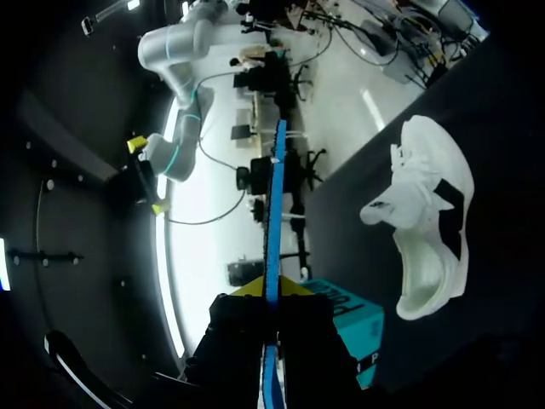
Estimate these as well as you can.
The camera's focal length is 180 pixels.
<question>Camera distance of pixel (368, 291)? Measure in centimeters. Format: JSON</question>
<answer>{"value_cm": 39.0}</answer>
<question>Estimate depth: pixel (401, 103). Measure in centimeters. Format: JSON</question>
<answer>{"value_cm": 82.7}</answer>
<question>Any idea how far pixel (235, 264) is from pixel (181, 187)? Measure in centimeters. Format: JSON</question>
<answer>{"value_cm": 172.3}</answer>
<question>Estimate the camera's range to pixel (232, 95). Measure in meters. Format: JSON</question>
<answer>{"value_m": 3.459}</answer>
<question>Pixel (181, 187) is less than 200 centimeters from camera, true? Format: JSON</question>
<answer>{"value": false}</answer>
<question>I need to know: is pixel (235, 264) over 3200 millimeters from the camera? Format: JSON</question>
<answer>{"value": false}</answer>
